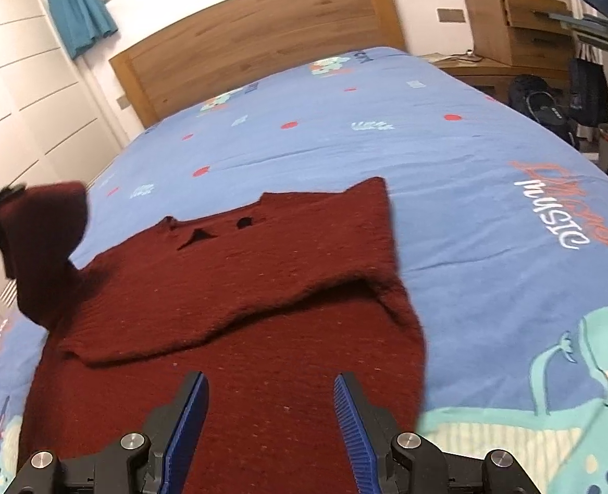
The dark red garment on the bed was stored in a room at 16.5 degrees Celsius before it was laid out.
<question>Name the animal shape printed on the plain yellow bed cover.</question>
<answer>The bed cover is blue, not plain yellow.</answer>
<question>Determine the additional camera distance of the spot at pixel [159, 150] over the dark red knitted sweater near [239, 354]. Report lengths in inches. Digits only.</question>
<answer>28.4</answer>
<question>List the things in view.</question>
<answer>A dark red garment, a bed with a printed cover and a headboard, a teal cloth hanging at the upper left, pale panelled doors, wooden furniture, a black bag and two gripper fingers are in view.</answer>
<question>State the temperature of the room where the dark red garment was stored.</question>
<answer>The dark red garment was stored in a room at 16.5 degrees Celsius.</answer>
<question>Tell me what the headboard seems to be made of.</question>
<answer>Wood</answer>
